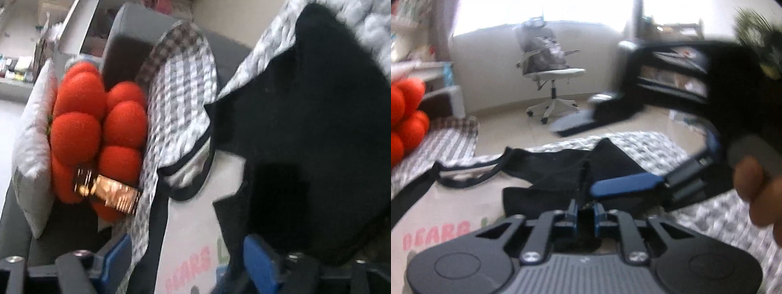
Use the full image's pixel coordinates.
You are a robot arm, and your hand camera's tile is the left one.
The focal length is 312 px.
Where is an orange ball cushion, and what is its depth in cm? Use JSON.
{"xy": [96, 130], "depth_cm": 70.2}
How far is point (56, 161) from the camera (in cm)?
71.3
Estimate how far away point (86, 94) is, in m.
0.695
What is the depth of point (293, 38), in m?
0.245
